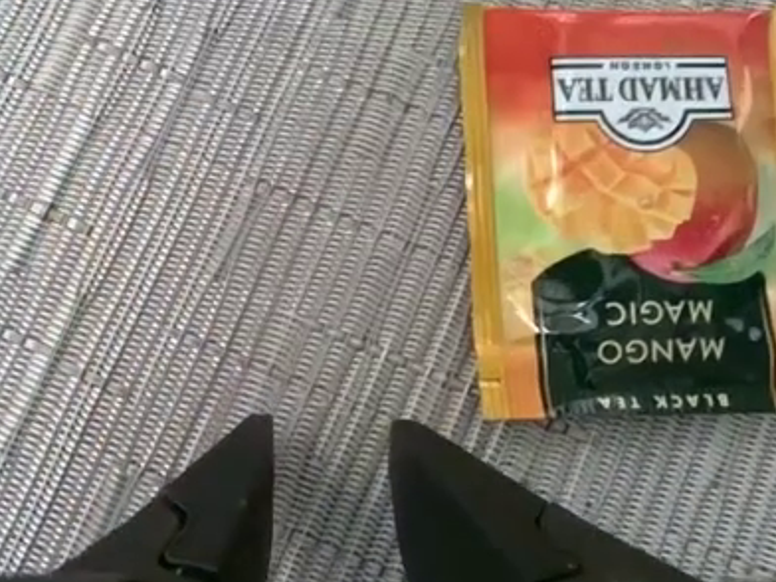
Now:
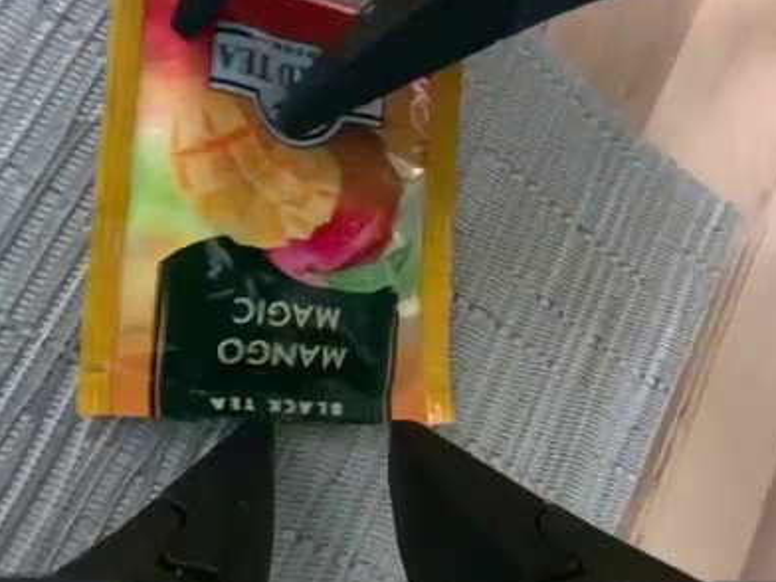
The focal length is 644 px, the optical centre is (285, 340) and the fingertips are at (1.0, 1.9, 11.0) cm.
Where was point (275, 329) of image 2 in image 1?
[649, 328]
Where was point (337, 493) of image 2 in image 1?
[723, 490]
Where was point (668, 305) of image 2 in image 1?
out of view
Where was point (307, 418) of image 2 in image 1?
[694, 411]
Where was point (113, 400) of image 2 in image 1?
[512, 405]
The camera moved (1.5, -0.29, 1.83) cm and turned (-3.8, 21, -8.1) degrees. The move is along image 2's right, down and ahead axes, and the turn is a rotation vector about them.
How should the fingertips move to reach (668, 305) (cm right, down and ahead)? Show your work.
Same point in image 1: out of view, so can't triangulate
Depth by eye: about 15.5 cm
Right of the camera = (x - centre x) * depth / focal length = (668 - 285) * 15.5 / 644 = 9.2 cm
Down from the camera = (y - centre y) * depth / focal length = (305 - 340) * 15.5 / 644 = -0.8 cm
Offset = (right, down, depth) - fingertips = (9.2, -0.8, 15.5) - (1.0, 1.9, 11.0) = (8.2, -2.7, 4.5) cm
Between the fingers? no
